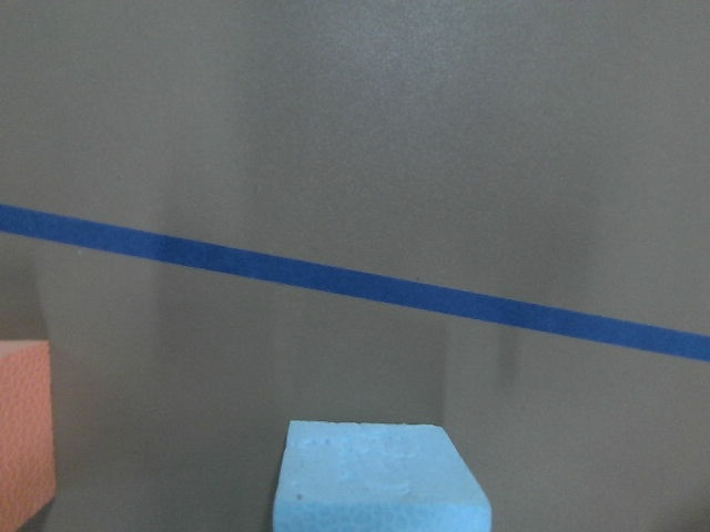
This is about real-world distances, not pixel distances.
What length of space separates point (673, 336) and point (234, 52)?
0.199m

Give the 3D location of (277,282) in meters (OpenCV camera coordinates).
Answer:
(-0.029, 0.007, 0.193)

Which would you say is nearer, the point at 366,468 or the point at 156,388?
the point at 366,468

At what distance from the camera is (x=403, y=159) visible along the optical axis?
0.191 metres

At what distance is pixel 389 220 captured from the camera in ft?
0.632

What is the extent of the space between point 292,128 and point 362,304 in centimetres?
7.1

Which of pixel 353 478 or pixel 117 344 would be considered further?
pixel 117 344

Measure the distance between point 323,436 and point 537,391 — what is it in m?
0.085

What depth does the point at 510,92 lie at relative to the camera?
7.49 inches

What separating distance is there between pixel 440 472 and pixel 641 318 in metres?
0.104

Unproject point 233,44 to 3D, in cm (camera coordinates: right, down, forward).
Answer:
(-4.4, -8.0, 18.6)

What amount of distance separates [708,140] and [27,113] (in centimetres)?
25.4

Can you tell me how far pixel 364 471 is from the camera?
0.156 meters

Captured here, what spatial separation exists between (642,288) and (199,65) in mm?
187

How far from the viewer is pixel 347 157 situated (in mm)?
190

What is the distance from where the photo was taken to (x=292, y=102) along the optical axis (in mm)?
188

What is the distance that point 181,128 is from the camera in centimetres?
18.8

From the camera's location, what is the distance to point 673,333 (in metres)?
0.199

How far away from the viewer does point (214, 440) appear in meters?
0.197

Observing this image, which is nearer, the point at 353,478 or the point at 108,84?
the point at 353,478

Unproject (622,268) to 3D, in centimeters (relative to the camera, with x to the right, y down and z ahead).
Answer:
(10.3, 0.2, 19.7)
